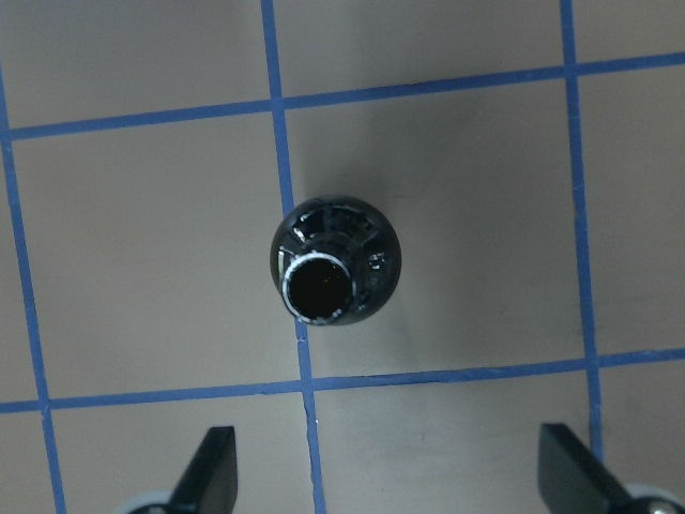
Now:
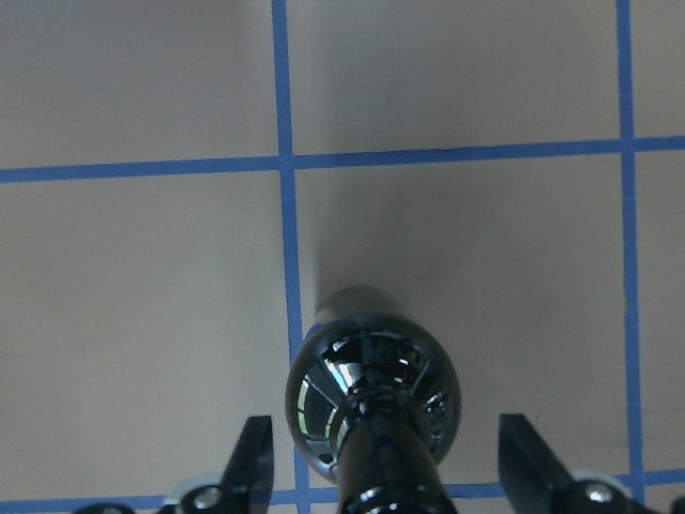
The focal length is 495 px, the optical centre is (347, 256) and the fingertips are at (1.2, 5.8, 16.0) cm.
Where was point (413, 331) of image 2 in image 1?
[370, 209]
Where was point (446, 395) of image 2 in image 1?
[388, 256]
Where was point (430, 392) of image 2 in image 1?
[376, 250]
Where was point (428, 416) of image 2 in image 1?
[371, 265]
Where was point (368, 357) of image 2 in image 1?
[329, 223]
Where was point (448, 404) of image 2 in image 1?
[388, 263]
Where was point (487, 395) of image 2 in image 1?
[458, 297]
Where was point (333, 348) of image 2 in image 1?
[300, 219]
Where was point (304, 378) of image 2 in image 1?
[280, 249]
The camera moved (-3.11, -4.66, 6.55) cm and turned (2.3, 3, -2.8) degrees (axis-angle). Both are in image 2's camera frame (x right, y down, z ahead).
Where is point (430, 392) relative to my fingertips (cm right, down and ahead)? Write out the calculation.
In image 1: (376, 250)
Lens distortion: small
Corrected for the turn = (376, 250) rotated by (-2.3, -3, 2.8) degrees = (350, 271)
Shift in y = 271 - 392 = -121 px
Pixels from centre = 271 - 256 = 15 px
Depth = (focal length * move down - pixels from centre * move ahead) / shift = (495 * (-4.66) - 15 * 6.55) / (-121) = (-2306.7 - 98.25) / (-121) = -2404.95 / (-121) = 19.9 cm
Right of the camera = (x - centre x) * depth / focal length = (430 - 347) * 19.9 / 495 = 3.3 cm
Down from the camera = (y - centre y) * depth / focal length = (392 - 256) * 19.9 / 495 = 5.5 cm
Offset = (right, down, depth) - fingertips = (3.3, 5.5, 19.9) - (1.2, 5.8, 16.0) = (2.1, -0.3, 3.9) cm
Would the fingertips close on that exact spot? no
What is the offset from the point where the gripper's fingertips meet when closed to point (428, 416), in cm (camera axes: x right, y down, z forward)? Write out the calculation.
In image 1: (371, 265)
Lens distortion: small
Corrected for the turn = (371, 265) rotated by (-2.3, -3, 2.8) degrees = (344, 285)
Shift in y = 285 - 416 = -131 px
Pixels from centre = 285 - 256 = 29 px
Depth = (focal length * move down - pixels from centre * move ahead) / shift = (495 * (-4.66) - 29 * 6.55) / (-131) = (-2306.7 - 189.95) / (-131) = -2496.65 / (-131) = 19.1 cm
Right of the camera = (x - centre x) * depth / focal length = (428 - 347) * 19.1 / 495 = 3.1 cm
Down from the camera = (y - centre y) * depth / focal length = (416 - 256) * 19.1 / 495 = 6.2 cm
Offset = (right, down, depth) - fingertips = (3.1, 6.2, 19.1) - (1.2, 5.8, 16.0) = (1.9, 0.4, 3.1) cm
Would the fingertips close on that exact spot? no
